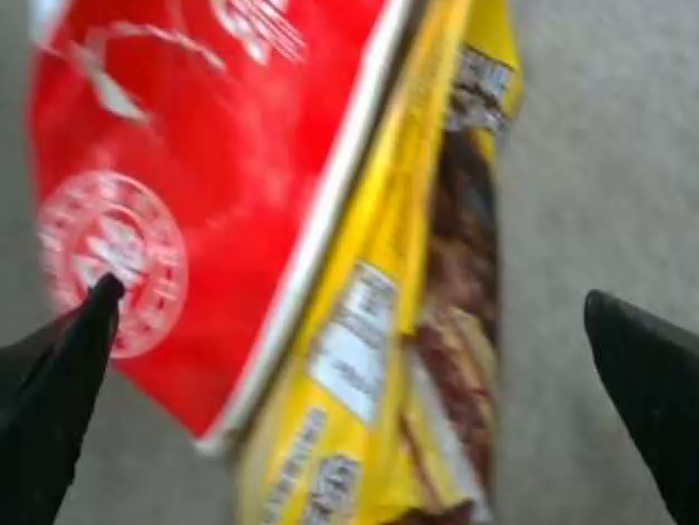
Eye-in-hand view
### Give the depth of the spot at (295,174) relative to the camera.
0.156 m

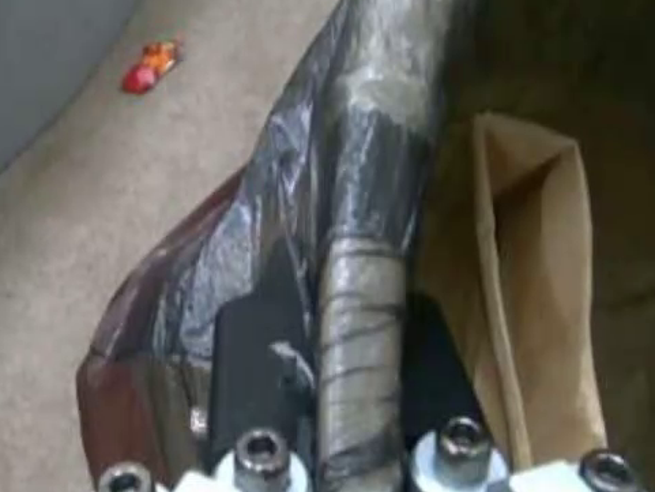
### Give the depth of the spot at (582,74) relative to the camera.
0.227 m

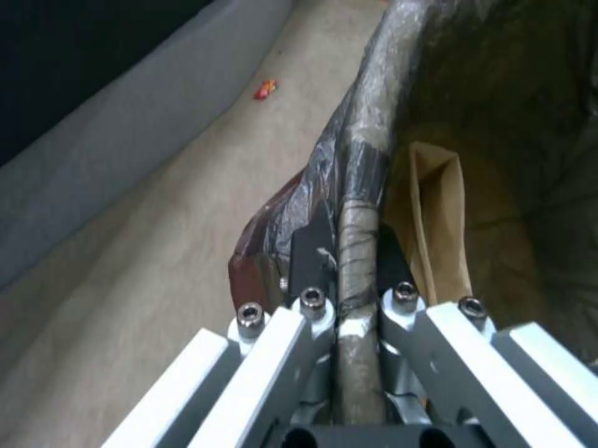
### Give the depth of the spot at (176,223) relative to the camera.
0.598 m

